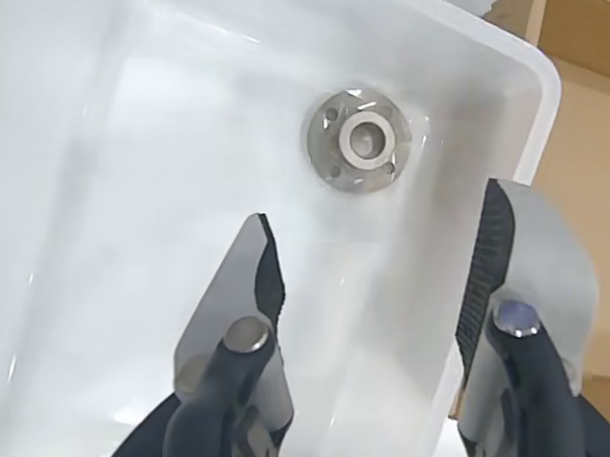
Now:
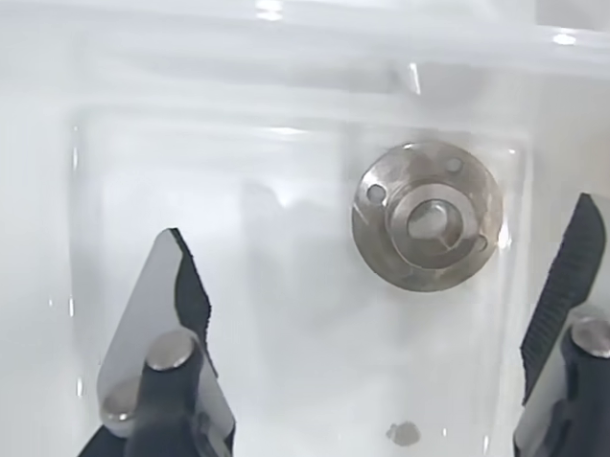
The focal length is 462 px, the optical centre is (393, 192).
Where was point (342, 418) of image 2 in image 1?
hidden
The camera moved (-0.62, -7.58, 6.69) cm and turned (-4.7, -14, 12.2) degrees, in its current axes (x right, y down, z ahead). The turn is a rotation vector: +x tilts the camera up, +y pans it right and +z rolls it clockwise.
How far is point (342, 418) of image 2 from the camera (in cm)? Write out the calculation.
Match in image 1: hidden, so can't triangulate
Estimated depth ≈ 19.7 cm
